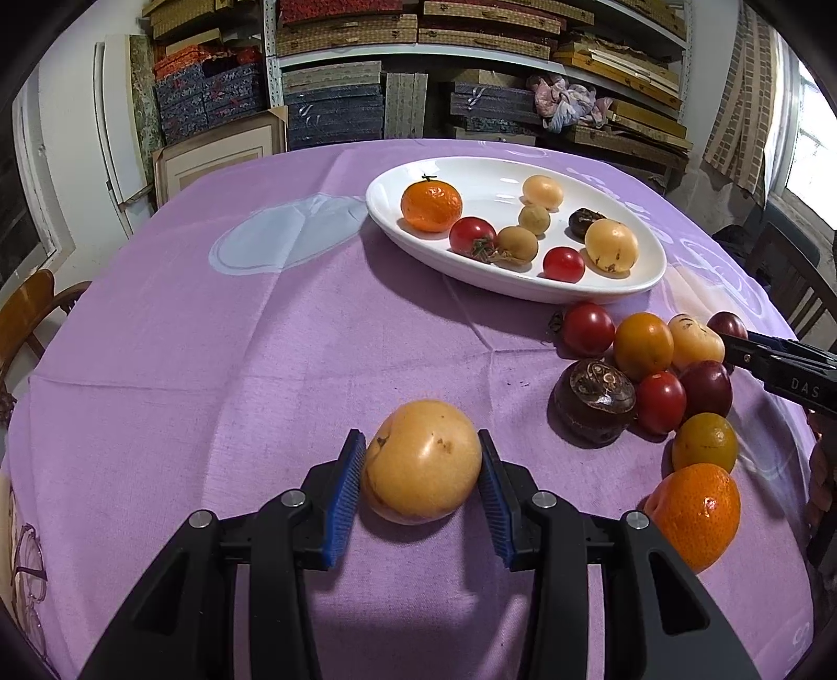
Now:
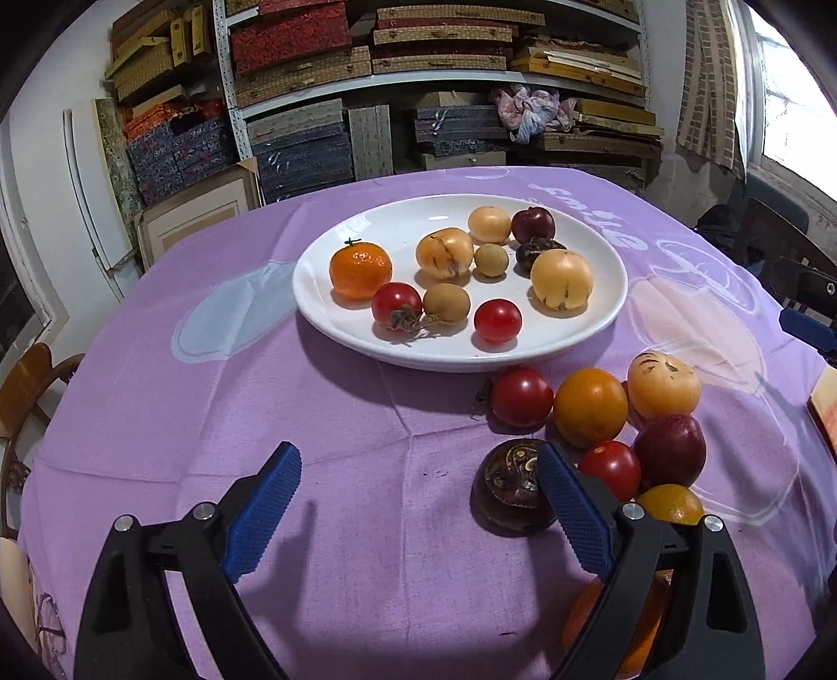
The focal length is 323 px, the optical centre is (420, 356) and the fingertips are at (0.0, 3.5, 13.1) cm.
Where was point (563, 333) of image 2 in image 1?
[618, 285]
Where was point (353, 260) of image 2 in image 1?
[429, 194]
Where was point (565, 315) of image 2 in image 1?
[613, 276]
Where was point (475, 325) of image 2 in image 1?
[544, 266]
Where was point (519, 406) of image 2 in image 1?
[588, 334]
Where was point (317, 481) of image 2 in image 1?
[395, 385]
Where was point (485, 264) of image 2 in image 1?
[533, 224]
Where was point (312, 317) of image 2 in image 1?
[395, 233]
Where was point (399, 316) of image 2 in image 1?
[480, 245]
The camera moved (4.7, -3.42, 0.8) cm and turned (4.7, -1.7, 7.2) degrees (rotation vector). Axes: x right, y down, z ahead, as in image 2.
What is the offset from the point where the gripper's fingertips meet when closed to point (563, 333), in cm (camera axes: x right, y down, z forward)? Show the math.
In image 1: (618, 285)
Lens distortion: too large to triangulate
Depth by eye ~ 18.9 cm
Right of the camera ~ 9.1 cm
Down from the camera ~ -1.4 cm
From the fingertips = (right, down, depth) - fingertips = (9.1, -1.4, 18.9) - (0.0, 3.5, 13.1) = (9.1, -4.9, 5.8) cm
Would the fingertips close on that exact spot? no
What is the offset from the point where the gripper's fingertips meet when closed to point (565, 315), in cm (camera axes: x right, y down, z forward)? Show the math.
In image 1: (613, 276)
Lens distortion: too large to triangulate
Depth by eye ~ 20.2 cm
Right of the camera ~ 9.9 cm
Down from the camera ~ -2.8 cm
From the fingertips = (right, down, depth) - fingertips = (9.9, -2.8, 20.2) - (0.0, 3.5, 13.1) = (9.9, -6.3, 7.1) cm
Would the fingertips close on that exact spot? no
